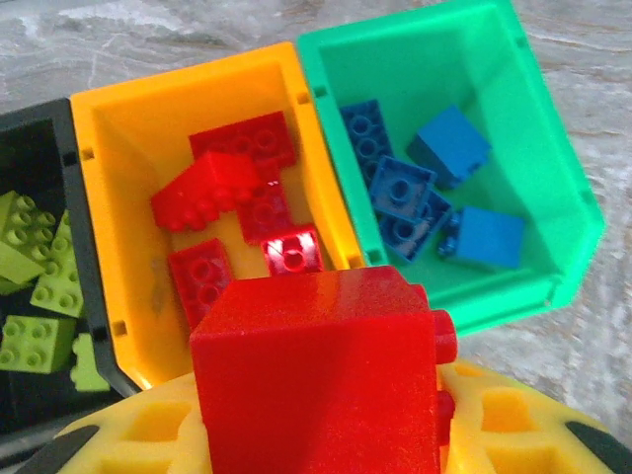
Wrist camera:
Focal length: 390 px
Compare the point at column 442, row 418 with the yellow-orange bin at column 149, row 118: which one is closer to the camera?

the point at column 442, row 418

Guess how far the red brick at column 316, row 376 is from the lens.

6.2 cm

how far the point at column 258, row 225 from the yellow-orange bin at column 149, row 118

8.7 cm

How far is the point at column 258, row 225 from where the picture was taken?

24.3 cm

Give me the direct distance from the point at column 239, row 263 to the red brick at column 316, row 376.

20.2 cm

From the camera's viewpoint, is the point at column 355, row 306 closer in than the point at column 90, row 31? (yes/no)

yes

